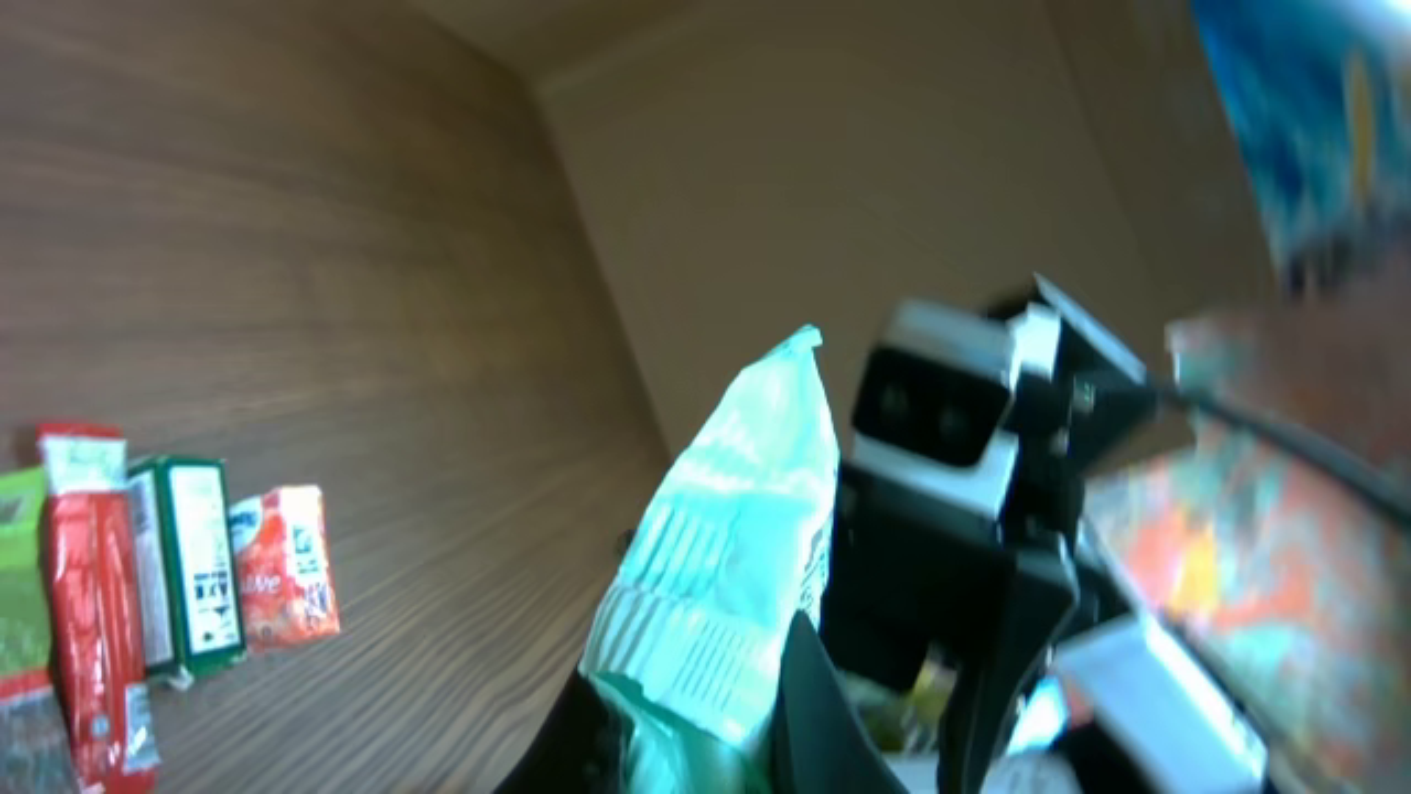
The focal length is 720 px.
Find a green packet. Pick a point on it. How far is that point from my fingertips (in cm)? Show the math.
Where the fingertips would meet: pixel (699, 652), depth ≈ 9.5 cm
Green packet: pixel (192, 629), depth ≈ 30.1 cm
Ahead = object depth − fingertip depth = 30.1 − 9.5 = 20.6 cm
Right of the fingertips ≈ -21.7 cm
Down from the fingertips ≈ 6.4 cm
Total distance = √(ahead² + right² + down²) = √(20.6² + (-21.7)² + 6.4²) = 30.6 cm
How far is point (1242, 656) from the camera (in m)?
2.251
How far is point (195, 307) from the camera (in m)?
0.384
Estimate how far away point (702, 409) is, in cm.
101.1
